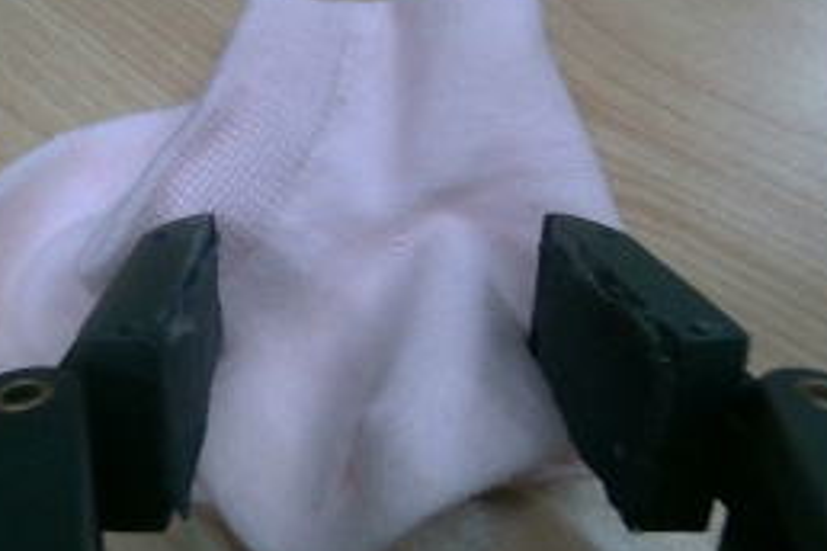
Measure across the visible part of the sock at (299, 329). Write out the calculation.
True size ≈ 6.2 cm
Endpoints: (198, 100), (393, 543)
Size in the image = √((393 - 198)² + (543 - 100)²) = 484 px
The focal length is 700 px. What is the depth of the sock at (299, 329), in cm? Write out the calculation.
Depth = focal length · true size / size in the image = 700 · 6.2 / 484 = 9.0 cm
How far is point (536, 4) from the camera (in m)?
0.10
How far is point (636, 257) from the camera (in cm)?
7.8
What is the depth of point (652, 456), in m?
0.07
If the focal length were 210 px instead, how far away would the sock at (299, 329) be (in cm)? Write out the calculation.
Depth = focal length · true size / size in the image = 210 · 6.2 / 484 = 2.7 cm
